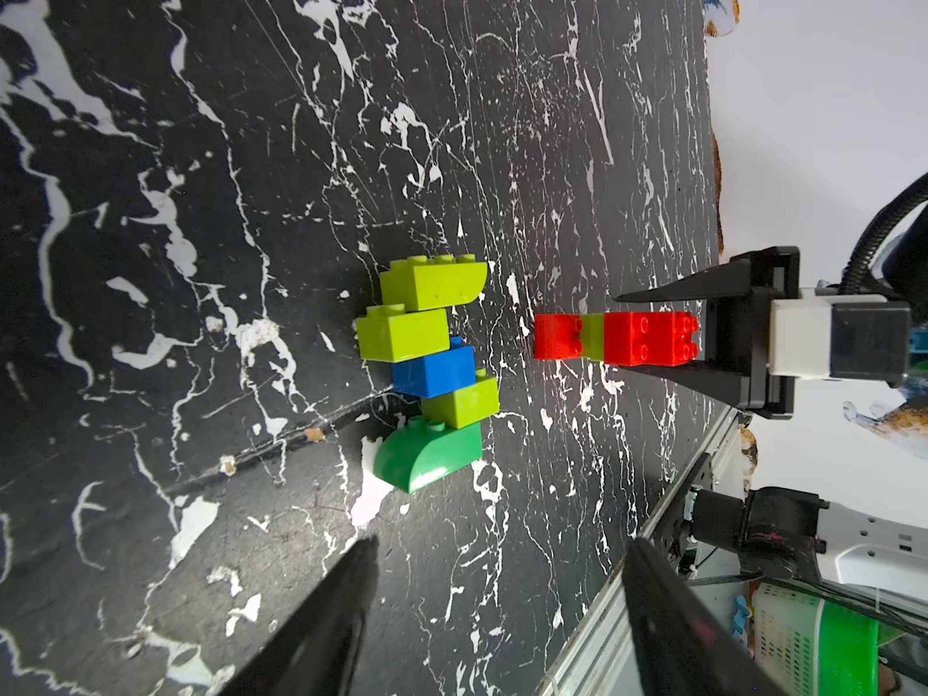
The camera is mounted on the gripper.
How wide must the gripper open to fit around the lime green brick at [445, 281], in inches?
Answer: In reality, the lime green brick at [445, 281] is 0.9 in wide.
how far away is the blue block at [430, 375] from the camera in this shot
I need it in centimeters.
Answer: From the viewpoint of this photo, the blue block at [430, 375] is 18.1 cm away.
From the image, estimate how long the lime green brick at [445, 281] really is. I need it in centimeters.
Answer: The span of the lime green brick at [445, 281] along its longest direction is 5.3 cm.
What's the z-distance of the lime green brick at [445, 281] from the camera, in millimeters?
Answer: The lime green brick at [445, 281] sits 186 mm from the camera.
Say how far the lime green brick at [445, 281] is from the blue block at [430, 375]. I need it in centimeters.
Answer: From the lime green brick at [445, 281] to the blue block at [430, 375] it is 4.2 cm.
